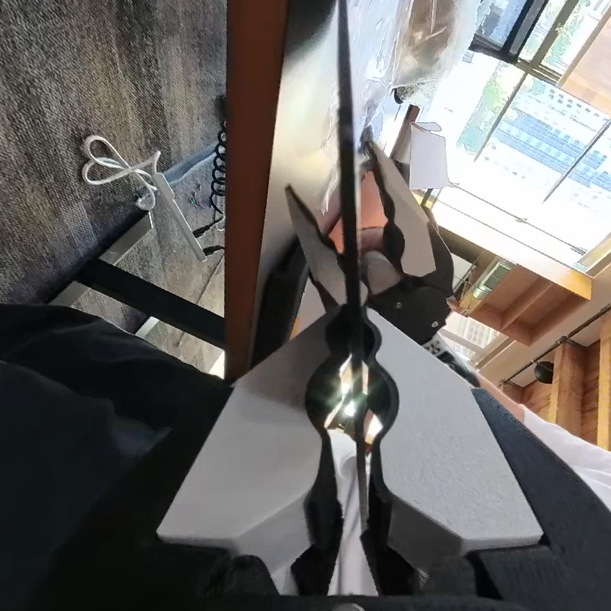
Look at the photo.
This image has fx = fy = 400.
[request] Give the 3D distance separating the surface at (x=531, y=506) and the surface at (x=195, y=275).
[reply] 2.141 m.
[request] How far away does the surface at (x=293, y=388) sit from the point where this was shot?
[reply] 0.095 m.
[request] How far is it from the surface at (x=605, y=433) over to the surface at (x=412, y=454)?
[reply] 4.006 m.
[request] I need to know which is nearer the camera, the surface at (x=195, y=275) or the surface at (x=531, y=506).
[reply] The surface at (x=531, y=506).
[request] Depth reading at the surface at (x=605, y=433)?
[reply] 3.001 m.
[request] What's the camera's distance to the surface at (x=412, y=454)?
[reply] 0.074 m.
